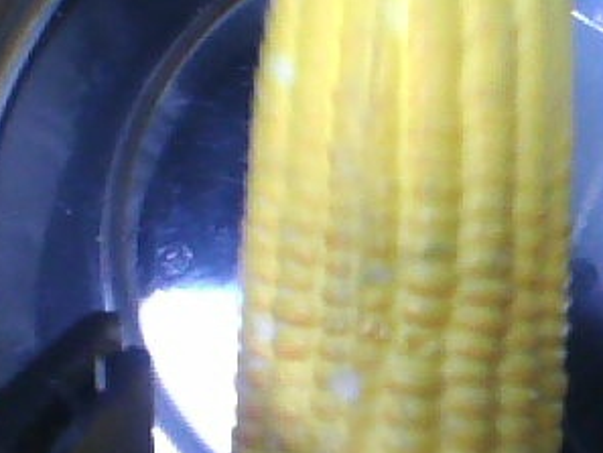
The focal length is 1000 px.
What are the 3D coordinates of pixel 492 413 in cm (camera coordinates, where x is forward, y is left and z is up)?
(10.2, -1.9, -1.8)

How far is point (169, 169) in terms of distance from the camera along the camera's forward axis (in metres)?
0.203

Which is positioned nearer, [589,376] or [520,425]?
[520,425]

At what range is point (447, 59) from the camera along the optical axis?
0.342 ft

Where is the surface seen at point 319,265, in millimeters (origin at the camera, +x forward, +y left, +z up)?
(106, -2, -4)

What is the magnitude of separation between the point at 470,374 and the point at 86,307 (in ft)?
0.374

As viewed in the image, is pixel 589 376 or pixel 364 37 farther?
pixel 589 376

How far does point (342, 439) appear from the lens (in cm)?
10.2

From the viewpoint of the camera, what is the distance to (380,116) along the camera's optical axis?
0.343 feet

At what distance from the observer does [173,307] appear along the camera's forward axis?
0.650 ft

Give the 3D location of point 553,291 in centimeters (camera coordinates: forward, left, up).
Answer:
(10.6, -2.7, -0.7)

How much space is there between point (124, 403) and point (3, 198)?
0.321ft

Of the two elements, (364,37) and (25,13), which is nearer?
(364,37)

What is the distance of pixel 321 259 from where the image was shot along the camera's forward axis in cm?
10.6

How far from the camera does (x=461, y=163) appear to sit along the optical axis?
0.104 m

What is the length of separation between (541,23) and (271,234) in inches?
1.49

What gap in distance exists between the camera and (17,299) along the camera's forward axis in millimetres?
196

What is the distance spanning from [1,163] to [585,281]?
11.5cm

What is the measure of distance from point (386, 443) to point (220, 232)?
103 mm

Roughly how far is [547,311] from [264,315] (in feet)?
0.097

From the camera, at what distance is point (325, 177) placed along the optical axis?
106 mm
